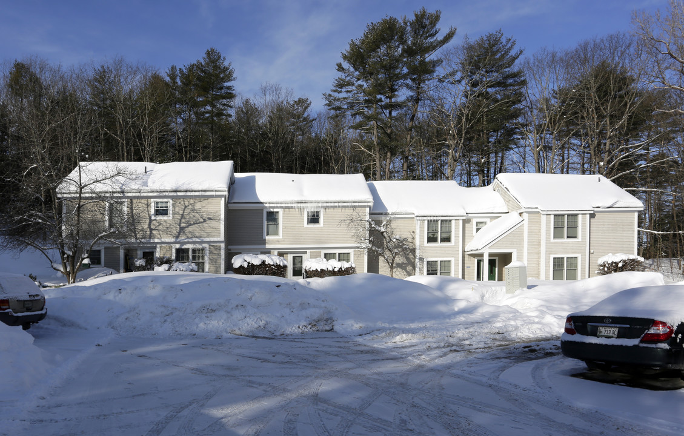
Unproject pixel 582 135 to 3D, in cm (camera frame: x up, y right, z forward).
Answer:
(725, 2108, 4047)

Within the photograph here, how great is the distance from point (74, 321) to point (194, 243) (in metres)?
14.3

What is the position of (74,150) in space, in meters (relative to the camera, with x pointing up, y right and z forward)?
(4.02, -15.92, 27.45)

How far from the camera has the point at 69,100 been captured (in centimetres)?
3562

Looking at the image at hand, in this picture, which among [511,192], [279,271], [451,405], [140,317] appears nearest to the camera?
[451,405]

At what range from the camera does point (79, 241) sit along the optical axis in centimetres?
2247

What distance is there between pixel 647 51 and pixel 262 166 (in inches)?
1228

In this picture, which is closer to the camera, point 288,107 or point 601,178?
point 601,178

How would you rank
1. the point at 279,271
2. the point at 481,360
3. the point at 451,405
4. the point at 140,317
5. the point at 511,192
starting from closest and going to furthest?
the point at 451,405, the point at 481,360, the point at 140,317, the point at 279,271, the point at 511,192

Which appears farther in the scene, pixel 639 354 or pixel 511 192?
pixel 511 192

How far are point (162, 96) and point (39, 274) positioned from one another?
17.8 meters

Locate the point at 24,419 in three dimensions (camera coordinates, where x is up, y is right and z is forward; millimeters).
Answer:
(-2237, -3515, 5113)

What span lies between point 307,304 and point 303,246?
1466 centimetres

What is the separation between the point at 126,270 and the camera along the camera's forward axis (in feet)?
82.9

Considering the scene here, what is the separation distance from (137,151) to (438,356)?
36992 mm

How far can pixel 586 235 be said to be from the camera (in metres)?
27.6

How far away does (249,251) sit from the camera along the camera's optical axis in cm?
2678

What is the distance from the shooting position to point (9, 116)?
114ft

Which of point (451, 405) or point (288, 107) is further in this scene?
point (288, 107)

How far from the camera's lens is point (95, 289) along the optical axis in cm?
1307

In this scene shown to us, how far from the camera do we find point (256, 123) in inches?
1729

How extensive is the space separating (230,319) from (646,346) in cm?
864

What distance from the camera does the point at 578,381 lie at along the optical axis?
697 centimetres
